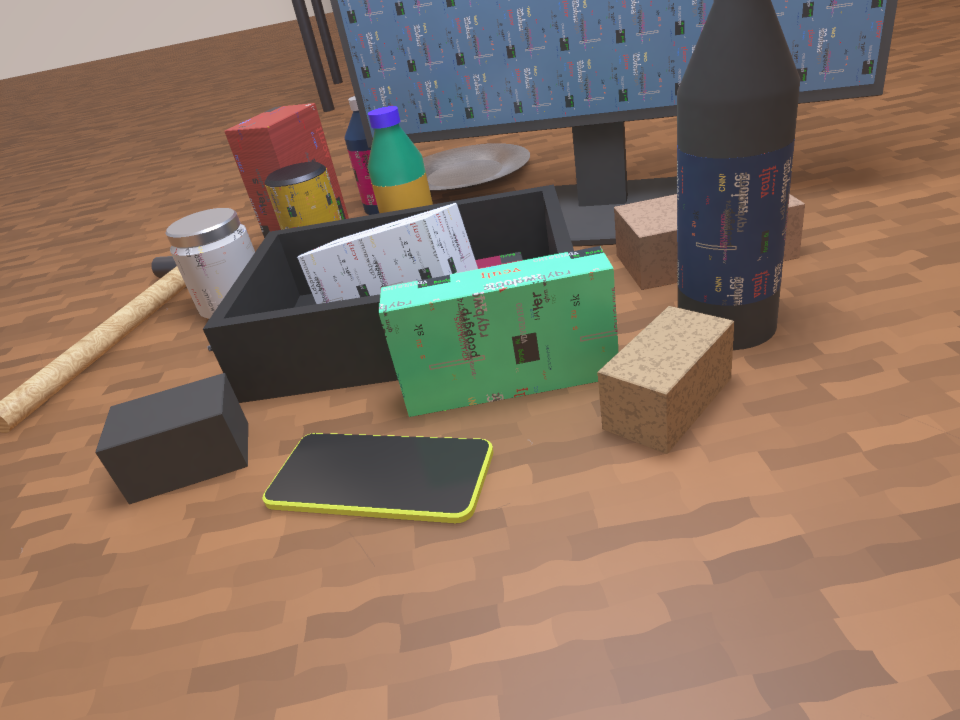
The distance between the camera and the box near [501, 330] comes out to 465 mm.
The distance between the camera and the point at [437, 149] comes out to 1121 mm.
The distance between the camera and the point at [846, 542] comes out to 345 mm.
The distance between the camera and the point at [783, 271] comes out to 588 mm.
